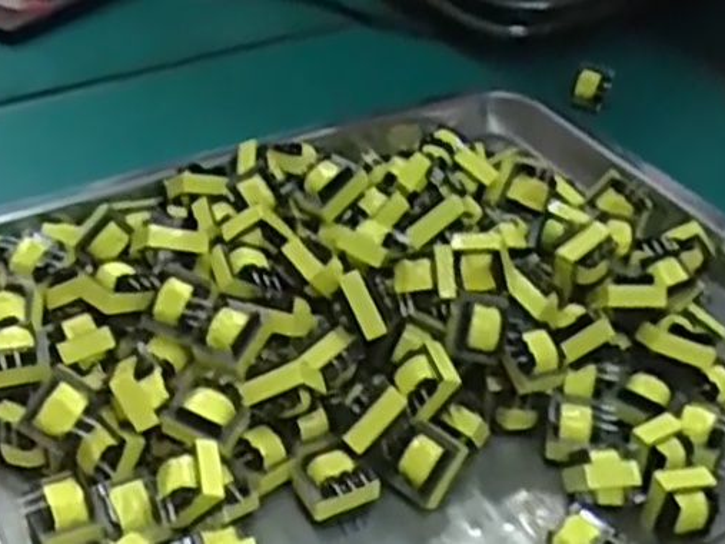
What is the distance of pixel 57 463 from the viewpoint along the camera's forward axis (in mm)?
320

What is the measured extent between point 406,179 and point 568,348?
0.103 meters

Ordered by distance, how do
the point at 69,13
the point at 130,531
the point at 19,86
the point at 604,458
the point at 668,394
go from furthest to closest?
the point at 69,13, the point at 19,86, the point at 668,394, the point at 604,458, the point at 130,531

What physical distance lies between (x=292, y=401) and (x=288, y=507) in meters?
0.038

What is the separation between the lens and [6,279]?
34.8 centimetres

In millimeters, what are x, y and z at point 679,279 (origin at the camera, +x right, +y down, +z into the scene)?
(129, 3, 391)

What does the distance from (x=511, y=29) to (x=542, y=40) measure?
0.021 m

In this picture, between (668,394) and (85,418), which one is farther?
(668,394)

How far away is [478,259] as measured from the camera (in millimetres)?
344

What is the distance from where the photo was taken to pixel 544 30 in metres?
0.603

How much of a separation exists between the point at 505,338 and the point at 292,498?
9.4 centimetres

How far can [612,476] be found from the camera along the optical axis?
32.2 cm

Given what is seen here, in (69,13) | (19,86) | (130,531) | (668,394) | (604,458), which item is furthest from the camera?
(69,13)

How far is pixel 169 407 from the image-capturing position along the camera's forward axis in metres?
0.314

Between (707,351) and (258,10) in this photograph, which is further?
(258,10)

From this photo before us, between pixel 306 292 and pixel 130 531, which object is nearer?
pixel 130 531

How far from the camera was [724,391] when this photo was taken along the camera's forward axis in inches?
14.53

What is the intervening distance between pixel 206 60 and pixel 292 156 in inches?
7.44

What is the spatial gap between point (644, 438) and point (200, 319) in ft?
0.524

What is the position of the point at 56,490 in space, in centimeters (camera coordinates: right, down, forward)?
(-9.7, 6.9, 29.9)

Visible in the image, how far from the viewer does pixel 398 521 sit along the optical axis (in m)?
0.329

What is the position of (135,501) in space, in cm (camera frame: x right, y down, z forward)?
(-7.3, 7.3, 30.1)

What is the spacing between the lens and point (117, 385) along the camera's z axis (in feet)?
1.011
